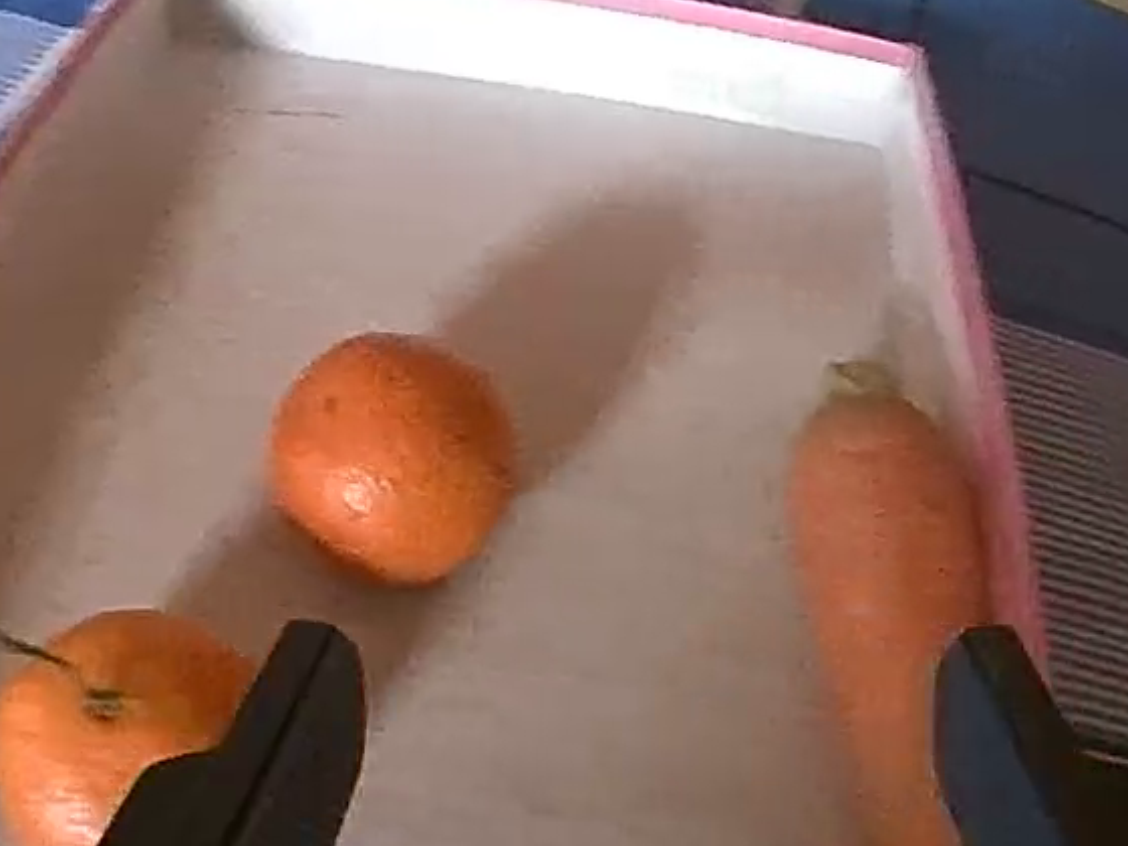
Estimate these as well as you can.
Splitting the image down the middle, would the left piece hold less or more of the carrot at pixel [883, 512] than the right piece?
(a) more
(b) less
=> b
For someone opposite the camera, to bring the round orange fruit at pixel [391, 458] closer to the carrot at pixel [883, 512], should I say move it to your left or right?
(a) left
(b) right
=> a
